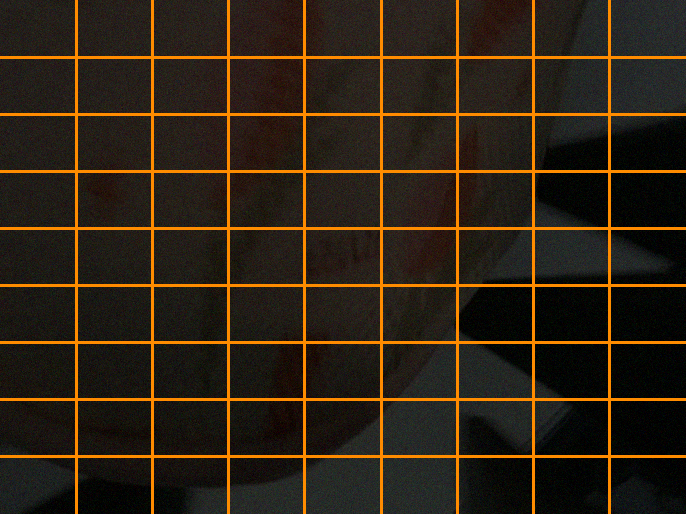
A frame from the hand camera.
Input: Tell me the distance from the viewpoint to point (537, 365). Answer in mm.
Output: 169
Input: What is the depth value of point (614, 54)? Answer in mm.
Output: 299
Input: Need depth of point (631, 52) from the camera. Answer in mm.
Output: 312
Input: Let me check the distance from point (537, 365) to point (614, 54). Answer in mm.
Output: 177
